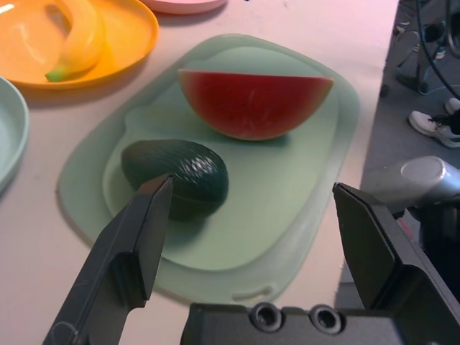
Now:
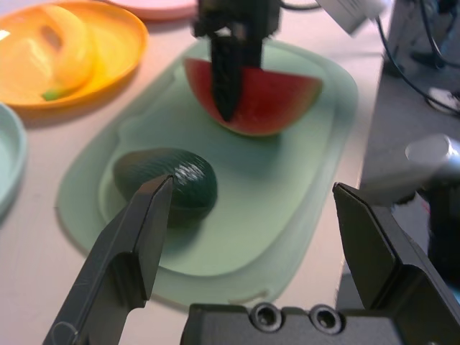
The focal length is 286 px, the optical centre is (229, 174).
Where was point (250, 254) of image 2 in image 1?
[255, 251]
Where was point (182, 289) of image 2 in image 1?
[186, 282]
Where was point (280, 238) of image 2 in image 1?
[284, 237]
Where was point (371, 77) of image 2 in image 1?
[372, 90]
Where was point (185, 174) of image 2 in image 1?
[200, 166]
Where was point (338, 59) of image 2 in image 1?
[342, 71]
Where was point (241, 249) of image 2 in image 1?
[246, 246]
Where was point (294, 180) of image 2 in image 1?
[299, 182]
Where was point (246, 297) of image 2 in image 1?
[250, 294]
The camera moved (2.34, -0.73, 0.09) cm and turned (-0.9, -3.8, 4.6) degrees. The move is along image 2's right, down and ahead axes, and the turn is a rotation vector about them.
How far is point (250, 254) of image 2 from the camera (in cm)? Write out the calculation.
Match in image 1: (255, 251)
Lens distortion: small
Without the rotation = (255, 251) rotated by (0.9, 3.8, -4.6) degrees = (280, 244)
Shift in x = 280 - 250 = 30 px
Pixels from centre = 280 - 229 = 51 px
Depth = (focal length * move right - pixels from centre * move ahead) / shift = (286 * 2.34 - 51 * 0.09) / 30 = (669.24 - 4.59) / 30 = 664.65 / 30 = 22.2 cm
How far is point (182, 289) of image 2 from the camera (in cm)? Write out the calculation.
Match in image 1: (186, 282)
Lens distortion: small
Without the rotation = (186, 282) rotated by (0.9, 3.8, -4.6) degrees = (214, 278)
Shift in x = 214 - 182 = 32 px
Pixels from centre = 214 - 229 = -15 px
Depth = (focal length * move right - pixels from centre * move ahead) / shift = (286 * 2.34 - (-15) * 0.09) / 32 = (669.24 - (-1.35)) / 32 = 670.59 / 32 = 21.0 cm
